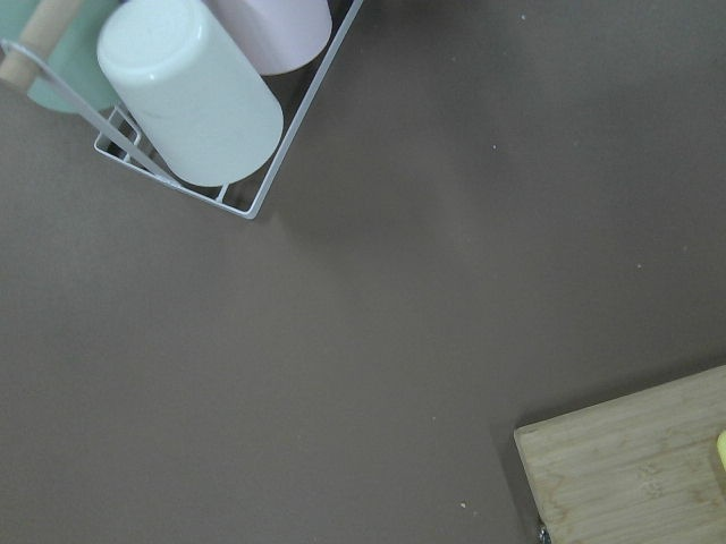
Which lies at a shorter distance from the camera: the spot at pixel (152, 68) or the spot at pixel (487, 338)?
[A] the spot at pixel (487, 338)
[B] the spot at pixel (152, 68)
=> B
